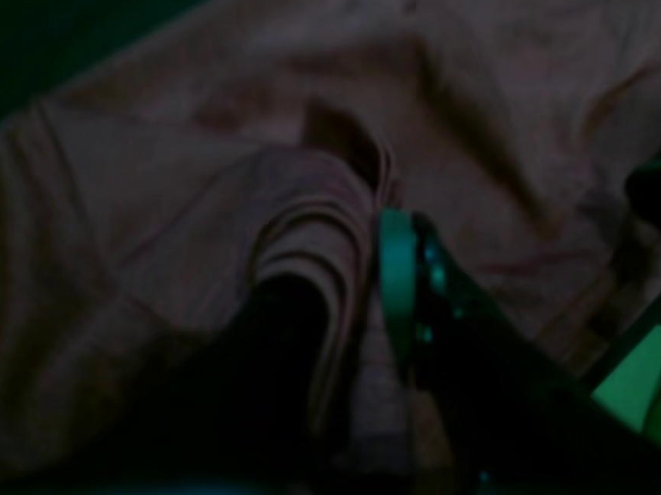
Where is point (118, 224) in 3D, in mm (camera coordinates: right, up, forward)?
(-62, 7, 131)

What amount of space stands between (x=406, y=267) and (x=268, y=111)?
9.0cm

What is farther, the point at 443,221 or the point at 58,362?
the point at 443,221

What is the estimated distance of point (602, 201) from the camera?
0.184m

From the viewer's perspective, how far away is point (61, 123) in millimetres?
138

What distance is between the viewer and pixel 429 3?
0.164 m

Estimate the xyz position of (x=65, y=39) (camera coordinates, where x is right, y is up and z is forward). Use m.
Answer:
(-0.080, 0.063, 0.137)

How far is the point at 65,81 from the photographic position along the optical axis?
0.138 metres

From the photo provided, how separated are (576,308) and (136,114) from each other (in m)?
0.190

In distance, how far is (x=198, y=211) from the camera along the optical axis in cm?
13.2

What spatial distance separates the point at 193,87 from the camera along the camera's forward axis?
149mm

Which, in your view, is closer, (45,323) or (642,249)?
(45,323)

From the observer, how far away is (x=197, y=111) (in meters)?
0.151

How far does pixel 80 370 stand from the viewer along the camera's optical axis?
125 mm

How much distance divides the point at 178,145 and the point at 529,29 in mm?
154

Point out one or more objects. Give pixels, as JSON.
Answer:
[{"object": "T-shirt", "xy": [328, 209]}]

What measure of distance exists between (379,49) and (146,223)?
0.343 ft
